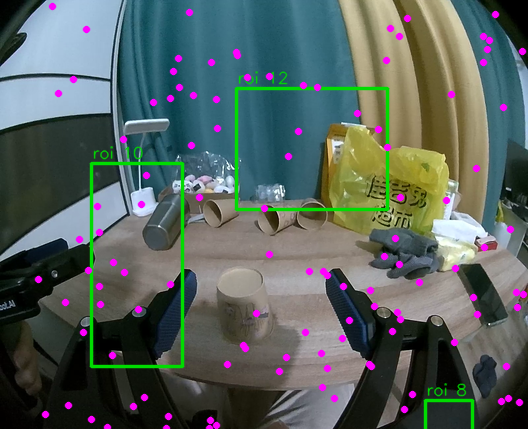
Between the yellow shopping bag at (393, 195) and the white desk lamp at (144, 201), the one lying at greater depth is the white desk lamp.
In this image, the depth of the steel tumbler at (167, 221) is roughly 42.0cm.
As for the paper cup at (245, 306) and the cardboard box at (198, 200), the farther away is the cardboard box.
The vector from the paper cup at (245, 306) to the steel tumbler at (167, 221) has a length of 30.5cm.
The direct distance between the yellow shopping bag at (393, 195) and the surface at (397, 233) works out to 12.0cm.
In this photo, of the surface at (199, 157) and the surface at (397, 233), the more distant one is the surface at (199, 157).
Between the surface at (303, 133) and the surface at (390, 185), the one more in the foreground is the surface at (390, 185).
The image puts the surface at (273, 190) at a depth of 66.2cm.
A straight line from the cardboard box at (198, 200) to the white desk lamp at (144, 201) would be 23.0cm long.
